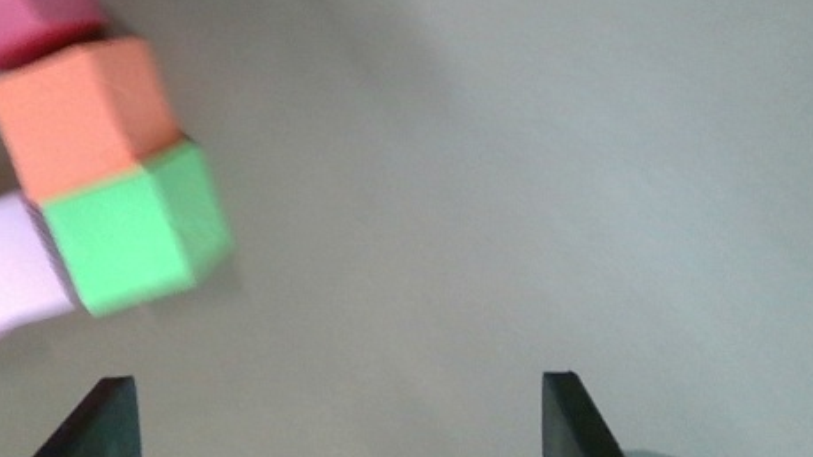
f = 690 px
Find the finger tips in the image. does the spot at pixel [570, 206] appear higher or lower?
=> higher
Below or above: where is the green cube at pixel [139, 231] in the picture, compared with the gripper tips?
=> above
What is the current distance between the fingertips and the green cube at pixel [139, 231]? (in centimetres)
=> 20.3
